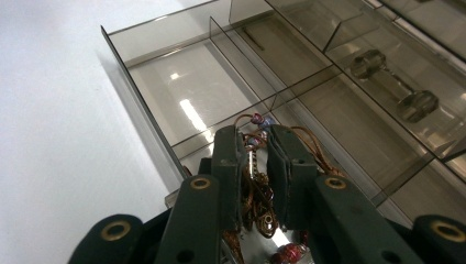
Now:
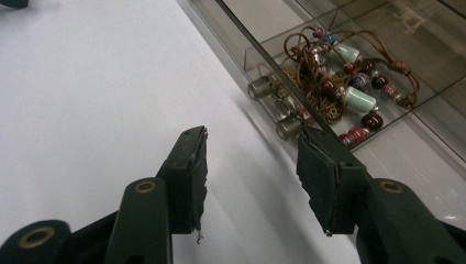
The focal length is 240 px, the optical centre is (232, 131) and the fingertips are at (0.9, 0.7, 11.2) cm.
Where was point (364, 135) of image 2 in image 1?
[300, 254]
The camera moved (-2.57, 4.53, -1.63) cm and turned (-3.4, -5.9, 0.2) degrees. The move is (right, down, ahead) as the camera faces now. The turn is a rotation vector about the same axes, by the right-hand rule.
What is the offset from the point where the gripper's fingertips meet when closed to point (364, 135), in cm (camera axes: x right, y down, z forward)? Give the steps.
In image 1: (300, 254)
Lens distortion: small
Without the rotation = (300, 254) rotated by (3.4, 5.9, -0.2) degrees = (326, 240)
Disparity in y = 240 - 135 = 105 px
Pixels from centre = 240 - 131 = 109 px
Depth = (focal length · move down - pixels from centre · move ahead) / disparity = (240 · 4.53 - 109 · (-1.63)) / 105 = (1087.2 - (-177.67)) / 105 = 1264.87 / 105 = 12.0 cm
Right of the camera = (x - centre x) · depth / focal length = (364 - 232) · 12.0 / 240 = 6.6 cm
Down from the camera = (y - centre y) · depth / focal length = (135 - 131) · 12.0 / 240 = 0.2 cm
Offset = (right, down, depth) - fingertips = (6.6, 0.2, 12.0) - (0.9, 0.7, 11.2) = (5.7, -0.5, 0.8) cm
Between the fingers? no
